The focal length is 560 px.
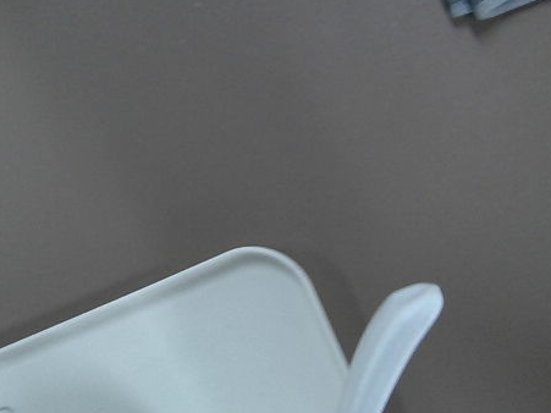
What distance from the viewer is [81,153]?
338mm

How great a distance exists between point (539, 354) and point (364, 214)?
0.367ft

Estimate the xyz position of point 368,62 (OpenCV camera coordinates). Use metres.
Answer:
(0.049, -0.075, 0.294)

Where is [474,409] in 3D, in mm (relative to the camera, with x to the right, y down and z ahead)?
(103, 106, 295)

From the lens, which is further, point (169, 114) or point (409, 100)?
point (169, 114)

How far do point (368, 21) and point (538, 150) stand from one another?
0.353ft

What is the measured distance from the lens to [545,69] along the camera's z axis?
274mm

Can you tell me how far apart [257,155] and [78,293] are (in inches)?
5.53

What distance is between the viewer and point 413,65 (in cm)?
28.9

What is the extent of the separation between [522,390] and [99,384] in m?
0.240

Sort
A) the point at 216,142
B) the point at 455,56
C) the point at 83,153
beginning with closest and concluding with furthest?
1. the point at 455,56
2. the point at 216,142
3. the point at 83,153

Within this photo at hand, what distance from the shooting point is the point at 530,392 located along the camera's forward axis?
287 mm

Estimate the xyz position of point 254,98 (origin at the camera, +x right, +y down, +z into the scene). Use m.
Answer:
(-0.011, -0.060, 0.310)

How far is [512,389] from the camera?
0.949 ft

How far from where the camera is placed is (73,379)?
0.350 metres

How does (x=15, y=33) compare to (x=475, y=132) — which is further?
(x=15, y=33)

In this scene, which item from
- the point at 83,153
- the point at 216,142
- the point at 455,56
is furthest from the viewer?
the point at 83,153

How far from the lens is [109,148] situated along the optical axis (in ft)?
1.094

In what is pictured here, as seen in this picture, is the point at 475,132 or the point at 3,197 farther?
the point at 3,197

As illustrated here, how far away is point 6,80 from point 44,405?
8.03 inches

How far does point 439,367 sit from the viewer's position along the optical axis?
0.297m

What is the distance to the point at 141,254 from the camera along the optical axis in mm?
333

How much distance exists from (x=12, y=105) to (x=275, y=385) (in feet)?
0.759
